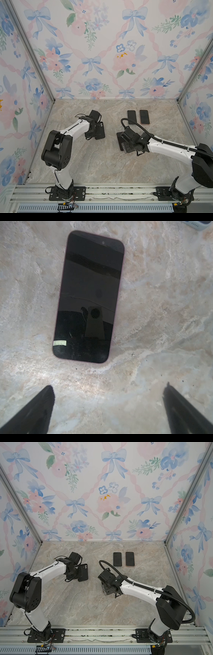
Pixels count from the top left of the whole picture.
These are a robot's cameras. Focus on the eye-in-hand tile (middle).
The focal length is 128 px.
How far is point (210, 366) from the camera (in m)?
0.189
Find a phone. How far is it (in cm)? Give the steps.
Position in the image: (89, 298)
Edge pixels: (60, 292), (117, 301)
Size in the image = √((117 - 60)² + (301 - 292)²) = 58 px
Physical size ≈ 7.3 cm
Depth = focal length · physical size / size in the image = 128 · 7.3 / 58 = 16.1 cm
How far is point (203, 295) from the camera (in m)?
0.185
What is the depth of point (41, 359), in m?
0.161
